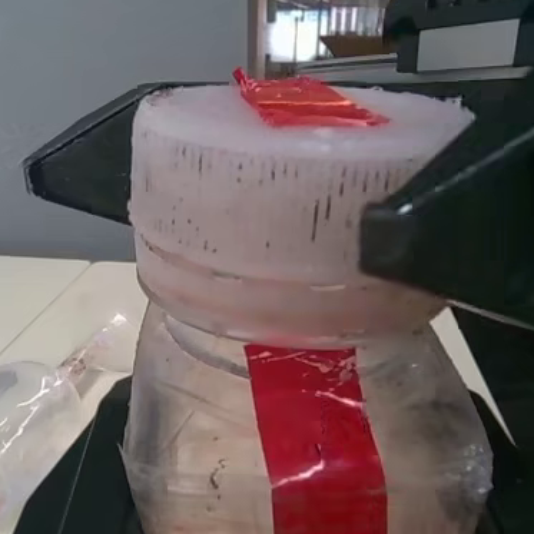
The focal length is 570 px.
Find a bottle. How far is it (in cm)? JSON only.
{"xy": [307, 454], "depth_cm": 5.6}
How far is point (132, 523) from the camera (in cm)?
6.1
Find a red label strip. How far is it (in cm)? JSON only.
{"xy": [329, 500], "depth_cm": 5.5}
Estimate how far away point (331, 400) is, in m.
0.059
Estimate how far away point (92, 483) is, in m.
0.064
